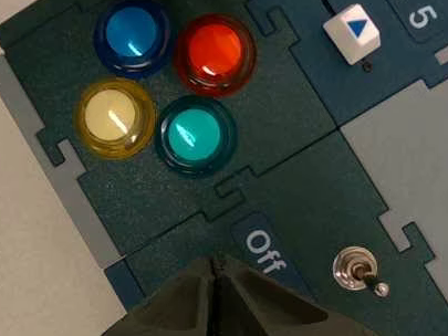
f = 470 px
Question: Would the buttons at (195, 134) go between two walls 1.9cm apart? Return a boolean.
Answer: False

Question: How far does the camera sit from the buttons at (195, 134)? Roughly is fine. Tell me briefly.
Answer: It's 18cm away.

